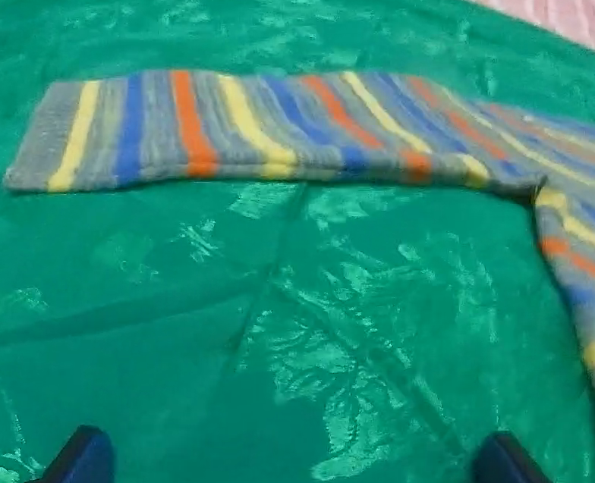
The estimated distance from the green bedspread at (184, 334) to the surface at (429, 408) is 3 in.
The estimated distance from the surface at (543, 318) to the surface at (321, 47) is 11 in.
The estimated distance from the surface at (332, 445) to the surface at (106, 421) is 2 in.
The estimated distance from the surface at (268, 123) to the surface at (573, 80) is 19 in.
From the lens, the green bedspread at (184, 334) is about 5 in away.
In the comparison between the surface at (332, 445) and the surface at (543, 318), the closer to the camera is the surface at (332, 445).
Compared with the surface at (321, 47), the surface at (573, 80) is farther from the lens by 6 in.
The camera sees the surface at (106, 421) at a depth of 4 in.
